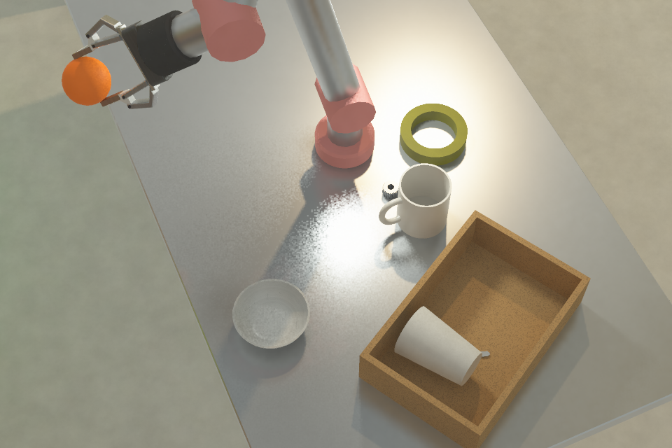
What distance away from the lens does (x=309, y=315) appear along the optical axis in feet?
5.359

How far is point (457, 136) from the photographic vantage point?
1815 mm

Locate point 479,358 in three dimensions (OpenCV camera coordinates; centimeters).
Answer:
(20.4, 19.1, 158.0)

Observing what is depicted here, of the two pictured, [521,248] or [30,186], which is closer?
[521,248]

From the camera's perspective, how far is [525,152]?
1.828 m

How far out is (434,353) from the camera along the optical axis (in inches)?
61.52

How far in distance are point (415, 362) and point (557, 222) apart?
0.338 m

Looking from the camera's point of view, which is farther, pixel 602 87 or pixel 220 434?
pixel 602 87

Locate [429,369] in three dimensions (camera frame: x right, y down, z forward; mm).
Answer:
(137, 213, 1620)

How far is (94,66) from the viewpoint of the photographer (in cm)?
149.0

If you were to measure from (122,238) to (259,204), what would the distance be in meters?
0.848

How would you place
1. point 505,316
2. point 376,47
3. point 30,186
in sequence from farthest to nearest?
point 30,186 > point 376,47 > point 505,316

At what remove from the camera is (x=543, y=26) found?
9.418 feet

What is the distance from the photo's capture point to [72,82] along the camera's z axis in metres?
1.486

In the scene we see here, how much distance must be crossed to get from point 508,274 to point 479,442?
0.956ft

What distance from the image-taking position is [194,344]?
2397 millimetres

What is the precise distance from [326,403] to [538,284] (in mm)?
377
